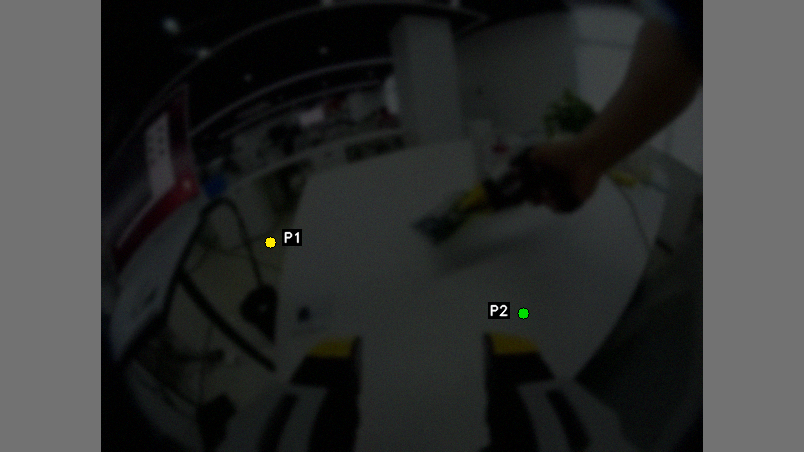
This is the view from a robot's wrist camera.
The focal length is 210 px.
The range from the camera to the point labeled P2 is 20.1 centimetres.
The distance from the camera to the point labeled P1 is 219.1 centimetres.
